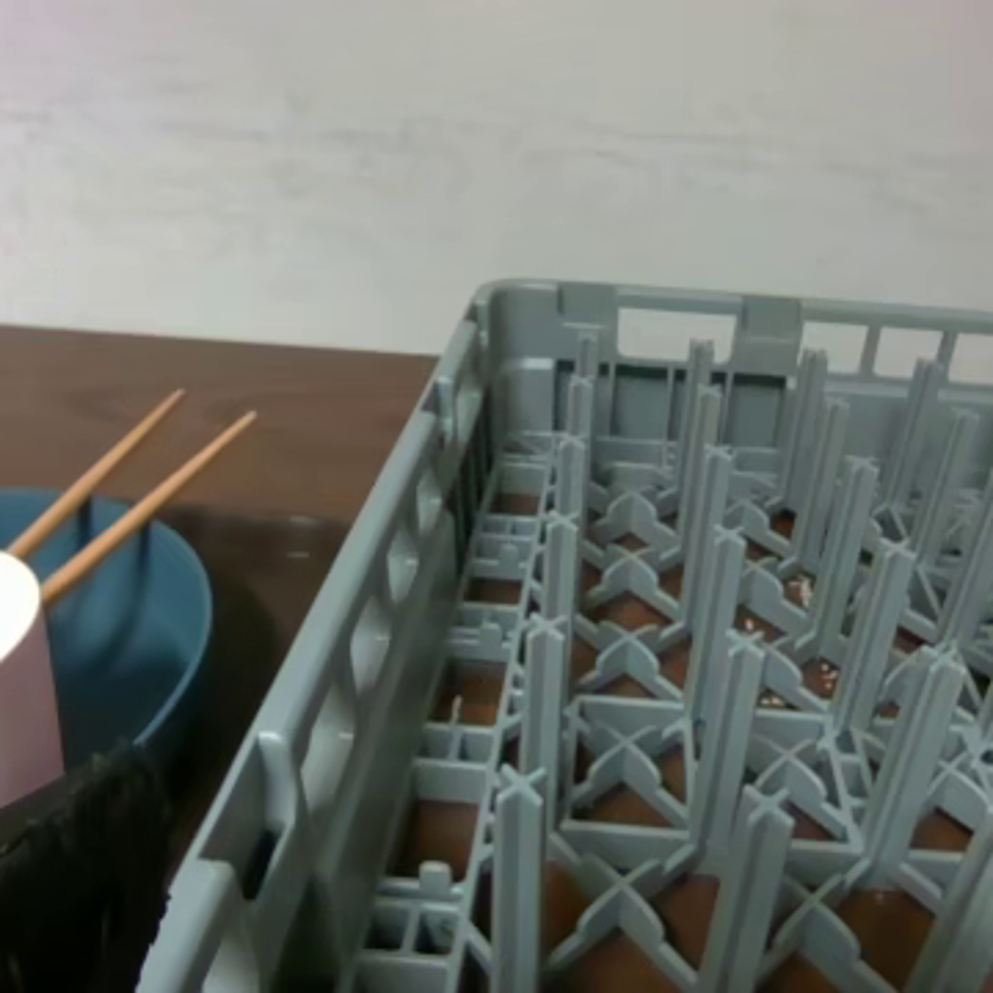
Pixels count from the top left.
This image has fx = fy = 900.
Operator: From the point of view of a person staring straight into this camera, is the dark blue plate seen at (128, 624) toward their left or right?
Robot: right
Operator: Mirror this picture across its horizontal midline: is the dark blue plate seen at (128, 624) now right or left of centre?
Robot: left
